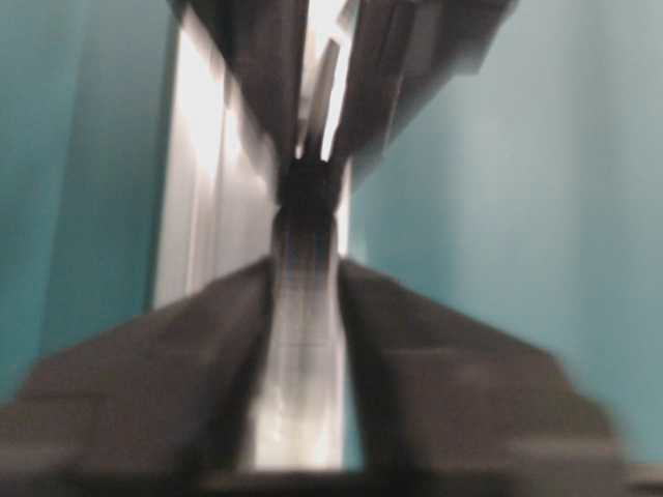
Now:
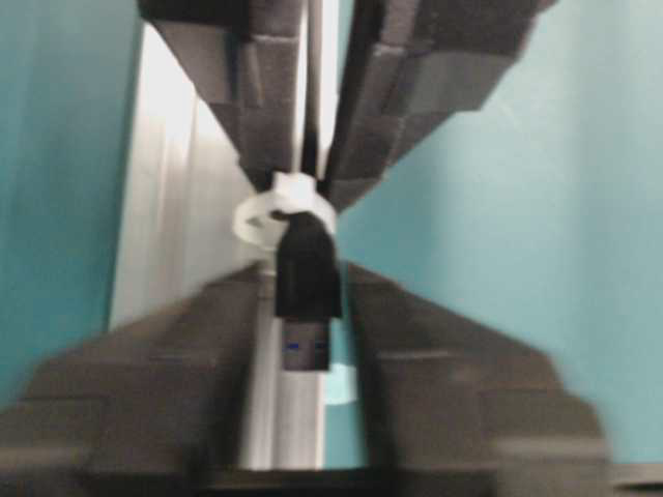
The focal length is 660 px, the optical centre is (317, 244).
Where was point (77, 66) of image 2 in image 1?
[95, 213]
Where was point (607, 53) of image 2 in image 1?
[622, 191]
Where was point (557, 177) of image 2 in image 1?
[570, 324]
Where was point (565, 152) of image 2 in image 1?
[577, 298]
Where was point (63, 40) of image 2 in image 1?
[81, 185]
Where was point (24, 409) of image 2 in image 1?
on the gripper
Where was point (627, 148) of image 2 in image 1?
[640, 292]
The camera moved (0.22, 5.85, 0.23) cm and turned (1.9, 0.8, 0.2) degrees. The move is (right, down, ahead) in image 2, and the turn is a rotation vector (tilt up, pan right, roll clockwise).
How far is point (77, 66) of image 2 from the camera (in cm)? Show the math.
In image 1: (95, 213)
Lens distortion: small
Without the rotation = (95, 213) rotated by (-1.9, -0.8, -0.2) degrees = (85, 236)
Parallax in y = 236 - 66 = 170 px
Pixels from centre = 236 - 244 = -8 px
Depth = (focal length * move down - pixels from centre * move ahead) / parallax = (660 * 5.85 - (-8) * 0.23) / 170 = (3861 - (-1.84)) / 170 = 3862.84 / 170 = 22.7 cm
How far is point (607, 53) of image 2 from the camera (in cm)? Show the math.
In image 1: (622, 191)
Lens distortion: small
Without the rotation = (622, 191) rotated by (-1.9, -0.8, -0.2) degrees = (610, 212)
Parallax in y = 212 - 53 = 159 px
Pixels from centre = 212 - 244 = -32 px
Depth = (focal length * move down - pixels from centre * move ahead) / parallax = (660 * 5.85 - (-32) * 0.23) / 159 = (3861 - (-7.36)) / 159 = 3868.36 / 159 = 24.3 cm
